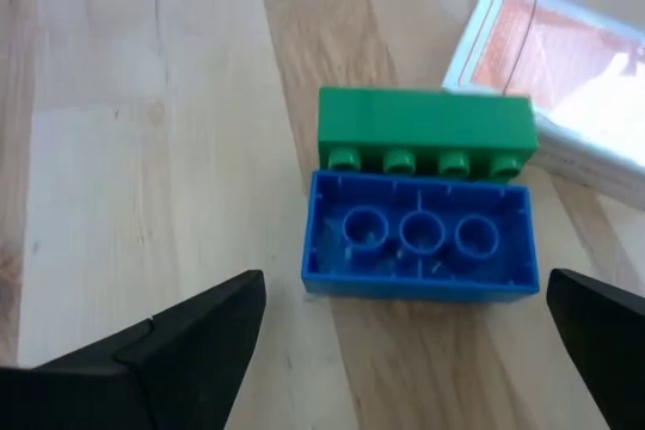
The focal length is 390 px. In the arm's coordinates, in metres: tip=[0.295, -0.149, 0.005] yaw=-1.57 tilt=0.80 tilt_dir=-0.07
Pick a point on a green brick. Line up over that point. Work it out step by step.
Green brick: pixel (425, 124)
Where the gripper would land: (413, 286)
Gap right in the picture ~ 0.003 m
Gap up in the picture ~ 0.042 m
Picture right, in the arm's axes = (cos(yaw), sin(yaw)) = (cos(-1.57), sin(-1.57)) = (0.001, -1.000)
Picture up, in the arm's axes = (-sin(yaw), cos(yaw)) = (1.000, 0.001)
Move = gap right * picture right + gap up * picture up = 0.003 * (0.001, -1.000) + 0.042 * (1.000, 0.001) = (0.042, -0.003) m
Target = tip + move = (0.295, -0.149) + (0.042, -0.003) = (0.337, -0.152) m
Length of the move = sqrt(0.042**2 + (-0.003)**2) = 0.042 m
Lined up already (within 0.02 m)? 0.042 >= 0.02, so no
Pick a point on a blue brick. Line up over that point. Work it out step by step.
Blue brick: pixel (422, 240)
Where the gripper would land: (413, 286)
Gap right in the picture ~ 0.003 m
Gap up in the picture ~ 0.012 m
Picture right, in the arm's axes = (cos(yaw), sin(yaw)) = (cos(-1.57), sin(-1.57)) = (0.001, -1.000)
Picture up, in the arm's axes = (-sin(yaw), cos(yaw)) = (1.000, 0.001)
Move = gap right * picture right + gap up * picture up = 0.003 * (0.001, -1.000) + 0.012 * (1.000, 0.001) = (0.012, -0.003) m
Target = tip + move = (0.295, -0.149) + (0.012, -0.003) = (0.307, -0.152) m
Length of the move = sqrt(0.012**2 + (-0.003)**2) = 0.012 m
Lined up already (within 0.02 m)? 0.012 < 0.02, so yes
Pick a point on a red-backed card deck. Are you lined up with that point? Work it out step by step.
Red-backed card deck: pixel (590, 100)
Where the gripper would land: (413, 286)
Gap right in the picture ~ 0.065 m
Gap up in the picture ~ 0.066 m
Picture right, in the arm's axes = (cos(yaw), sin(yaw)) = (cos(-1.57), sin(-1.57)) = (0.001, -1.000)
Picture up, in the arm's axes = (-sin(yaw), cos(yaw)) = (1.000, 0.001)
Move = gap right * picture right + gap up * picture up = 0.065 * (0.001, -1.000) + 0.066 * (1.000, 0.001) = (0.066, -0.065) m
Target = tip + move = (0.295, -0.149) + (0.066, -0.065) = (0.361, -0.214) m
Length of the move = sqrt(0.066**2 + (-0.065)**2) = 0.093 m
Lined up (within 0.02 m)? 0.093 >= 0.02, so no
